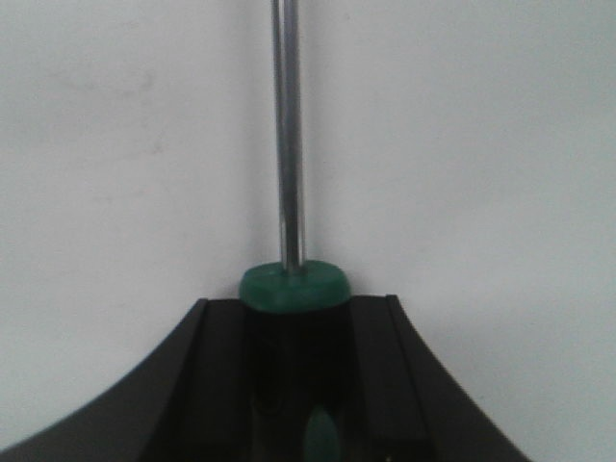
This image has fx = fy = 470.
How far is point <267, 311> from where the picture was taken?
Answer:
It's roughly 10.3 centimetres from the lens.
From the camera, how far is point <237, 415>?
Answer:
I'd say 7.4 centimetres.
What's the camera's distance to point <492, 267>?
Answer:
Point <492, 267> sits about 13.4 centimetres away.
